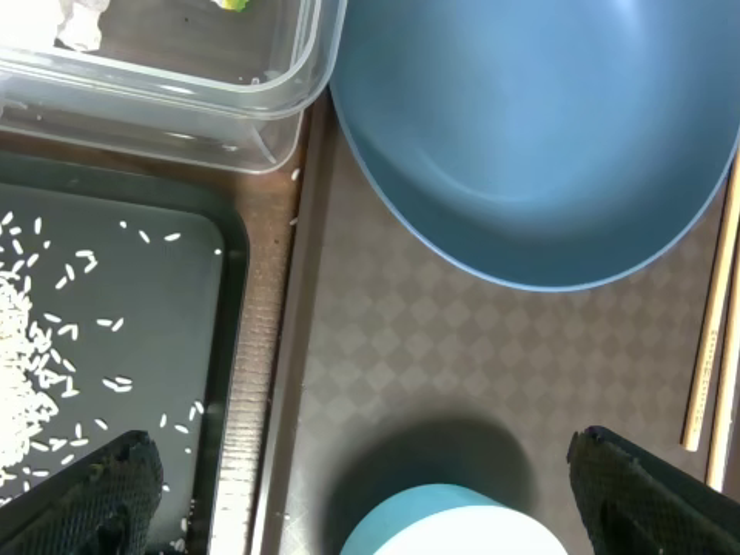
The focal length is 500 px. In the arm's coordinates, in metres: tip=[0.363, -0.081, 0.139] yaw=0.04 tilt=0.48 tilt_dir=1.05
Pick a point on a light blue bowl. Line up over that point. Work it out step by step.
Light blue bowl: pixel (540, 113)
Going straight down, the gripper lands at: (275, 333)
Offset right in the image ~ 0.137 m
Offset up in the image ~ 0.113 m
Image right, in the arm's axes = (cos(yaw), sin(yaw)) = (cos(0.04), sin(0.04)) = (0.999, 0.040)
Image up, in the arm's axes = (-sin(yaw), cos(yaw)) = (-0.040, 0.999)
Move = offset right * image right + offset up * image up = 0.137 * (0.999, 0.040) + 0.113 * (-0.040, 0.999) = (0.132, 0.118) m
Goal = tip + move = (0.363, -0.081) + (0.132, 0.118) = (0.495, 0.037) m
Length of the move = sqrt(0.132**2 + 0.118**2) = 0.177 m
Already lined up (within 0.02 m)? 0.177 >= 0.02, so no
